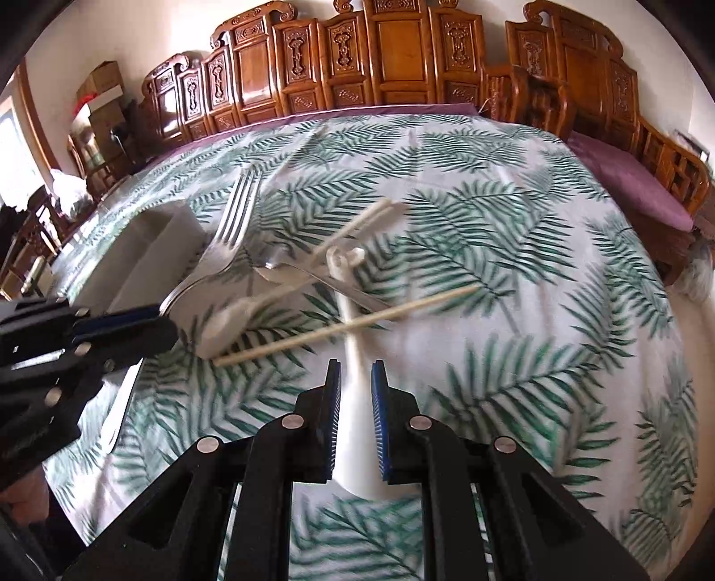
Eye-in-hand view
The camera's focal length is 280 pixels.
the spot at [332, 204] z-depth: 0.279 meters.
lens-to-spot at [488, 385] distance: 0.146 meters.
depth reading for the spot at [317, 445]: 0.074 meters.
